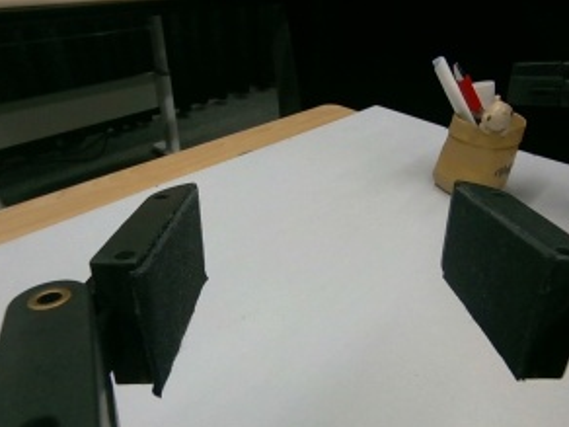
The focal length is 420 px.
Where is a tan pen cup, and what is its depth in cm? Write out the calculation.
Location: (478, 153)
Endpoints: (446, 140), (511, 163)
Size in the image = sqrt((511 - 446)^2 + (163 - 140)^2) = 69 px
Actual size: about 6.8 cm
Distance from the camera = focal length * actual size / size in the image = 420 * 6.8 / 69 = 41.4 cm
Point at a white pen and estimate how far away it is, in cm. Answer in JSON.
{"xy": [441, 65], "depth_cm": 41.6}
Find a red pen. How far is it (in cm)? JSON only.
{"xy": [464, 80], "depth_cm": 41.3}
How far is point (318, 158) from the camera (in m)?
0.53
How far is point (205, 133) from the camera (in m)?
2.26
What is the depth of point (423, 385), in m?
0.26
